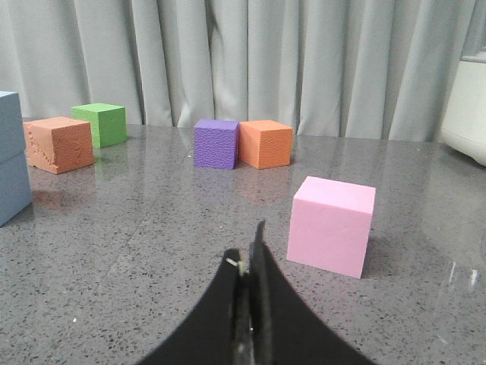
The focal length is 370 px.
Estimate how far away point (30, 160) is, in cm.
51.3
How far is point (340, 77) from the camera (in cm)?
73.8
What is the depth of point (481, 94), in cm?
58.0
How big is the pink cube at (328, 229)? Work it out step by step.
Physical size ≈ 7.9 cm
Edges: (322, 268), (337, 181)
Size in the image = √((337 − 322)² + (268 − 181)²) = 88 px
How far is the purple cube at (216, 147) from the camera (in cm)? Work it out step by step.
Physical size ≈ 7.2 cm
Edges: (216, 120), (216, 167)
Size in the image = 167 − 120 = 47 px
Depth = focal length × physical size ÷ size in the image = 370 × 7.2 ÷ 47 = 56.7 cm
